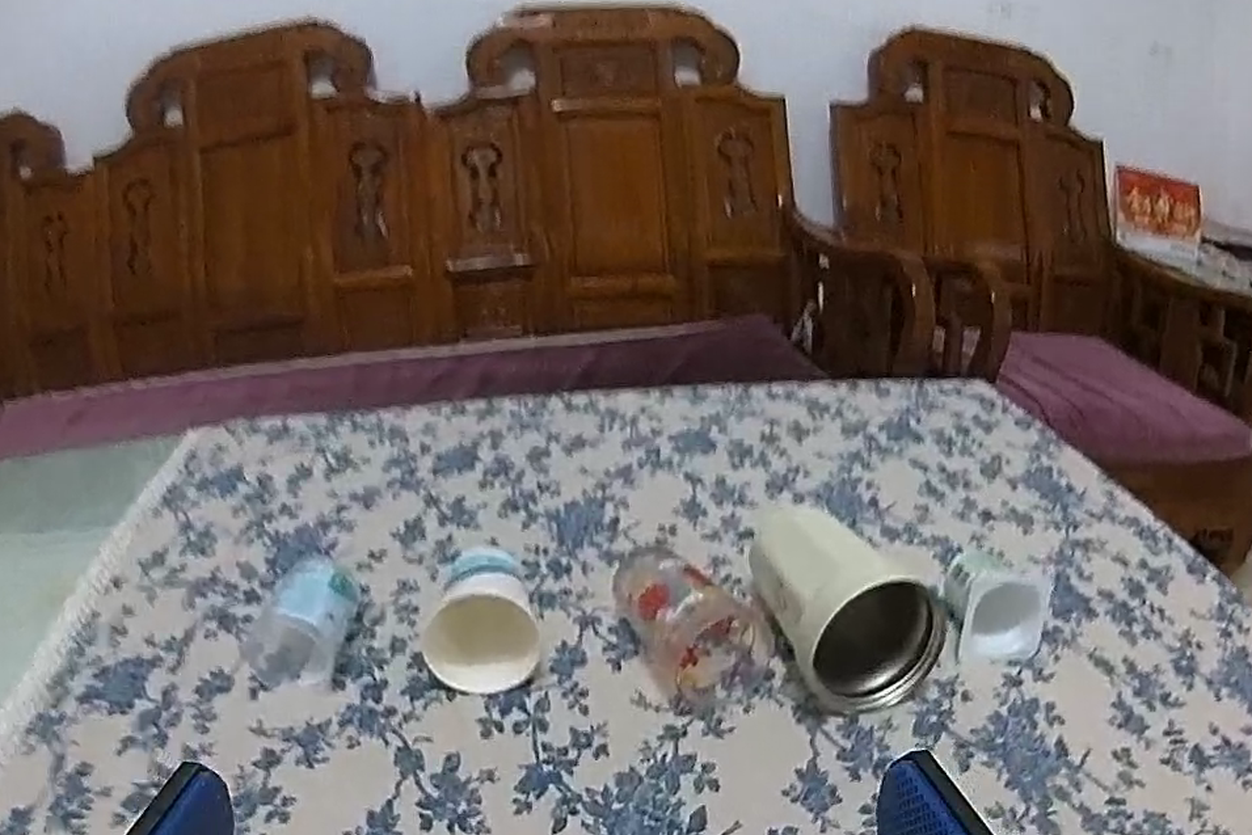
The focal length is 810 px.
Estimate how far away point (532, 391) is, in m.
1.23
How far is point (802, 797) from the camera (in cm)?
40.3
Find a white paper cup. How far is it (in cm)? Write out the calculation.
Location: (481, 644)
Opposite edges: (422, 639), (532, 607)
Apparent size = sqrt((532 - 422)**2 + (639 - 607)**2) = 115 px
Actual size ~ 6.9 cm
Distance = focal length * actual size / apparent size = 810 * 6.9 / 115 = 48.6 cm
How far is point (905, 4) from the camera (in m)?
1.30
